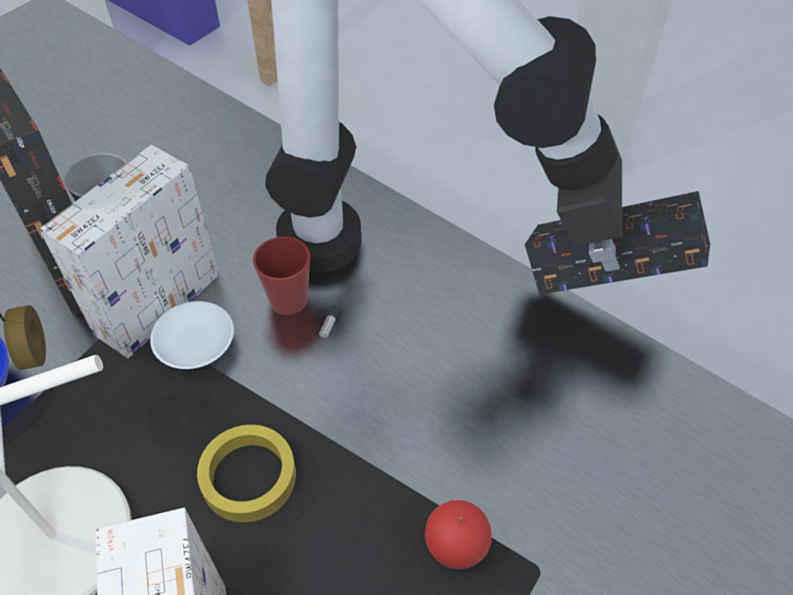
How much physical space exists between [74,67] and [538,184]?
114.5cm

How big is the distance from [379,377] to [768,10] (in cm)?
218.2

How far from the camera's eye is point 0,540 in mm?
801

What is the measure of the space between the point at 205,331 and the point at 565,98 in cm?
50.6

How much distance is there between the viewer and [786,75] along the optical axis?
2293 millimetres

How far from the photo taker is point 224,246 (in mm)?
1057

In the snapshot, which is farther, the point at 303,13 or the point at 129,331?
the point at 129,331

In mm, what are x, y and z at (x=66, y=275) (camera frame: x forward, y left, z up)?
(870, 357, 24)

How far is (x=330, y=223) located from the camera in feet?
3.27

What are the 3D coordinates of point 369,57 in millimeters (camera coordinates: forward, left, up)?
(2341, 78, 698)

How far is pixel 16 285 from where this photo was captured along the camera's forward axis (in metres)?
1.02

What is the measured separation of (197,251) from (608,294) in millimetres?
1109

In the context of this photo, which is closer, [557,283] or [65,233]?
[65,233]

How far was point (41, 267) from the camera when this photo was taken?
103.4cm

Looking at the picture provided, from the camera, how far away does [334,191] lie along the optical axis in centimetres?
91.9

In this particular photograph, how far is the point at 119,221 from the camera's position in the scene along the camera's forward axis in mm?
827

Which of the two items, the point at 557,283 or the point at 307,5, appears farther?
the point at 557,283
